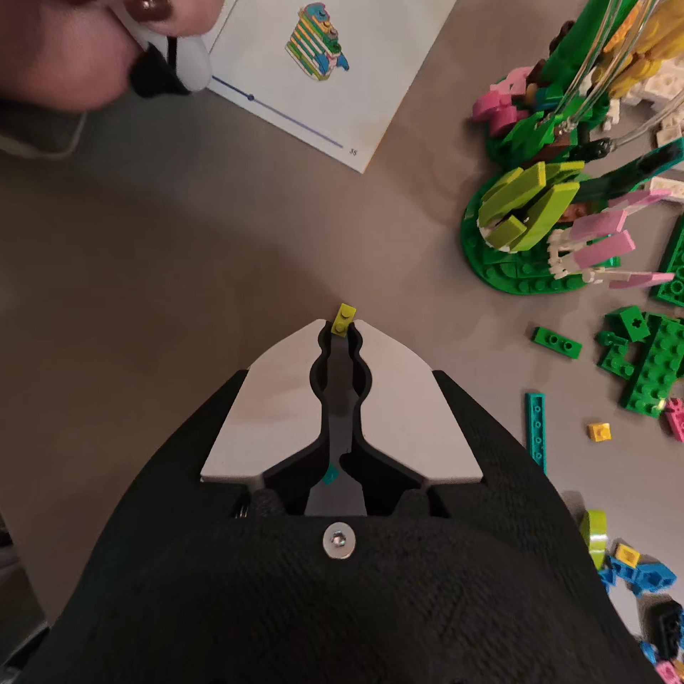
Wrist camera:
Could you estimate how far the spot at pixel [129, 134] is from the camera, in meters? Approximately 0.148 meters.
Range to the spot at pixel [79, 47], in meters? Approximately 0.100 meters.
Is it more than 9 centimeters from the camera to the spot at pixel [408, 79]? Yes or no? Yes.
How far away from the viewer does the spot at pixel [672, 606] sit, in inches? Approximately 5.8 inches.
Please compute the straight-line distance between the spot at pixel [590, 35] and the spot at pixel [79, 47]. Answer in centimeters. Approximately 18.7 centimeters.
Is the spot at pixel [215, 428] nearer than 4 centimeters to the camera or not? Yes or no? No.
